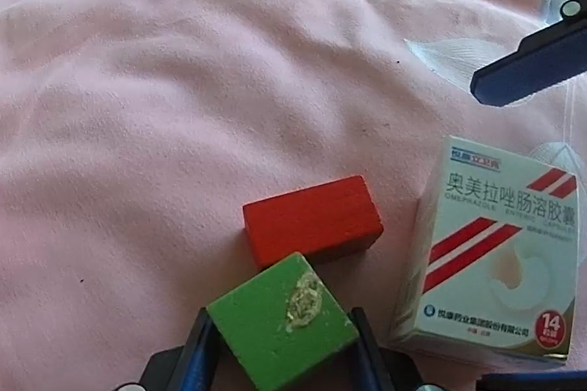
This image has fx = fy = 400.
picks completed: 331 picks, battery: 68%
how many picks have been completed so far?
331 picks have been completed so far.
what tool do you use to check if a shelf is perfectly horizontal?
a spirit level
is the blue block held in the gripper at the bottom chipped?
the block there is green, not blue
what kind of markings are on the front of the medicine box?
it has diagonal red stripes along with chinese and english text.
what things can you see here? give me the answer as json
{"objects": ["red block", "green block", "white medicine box", "pink fabric", "gripper fingers"]}
I'm curious how wide the green block at [284, 334] is. In inches, please. Answer in a sentence.
The breadth of the green block at [284, 334] is about 1.2 inches.
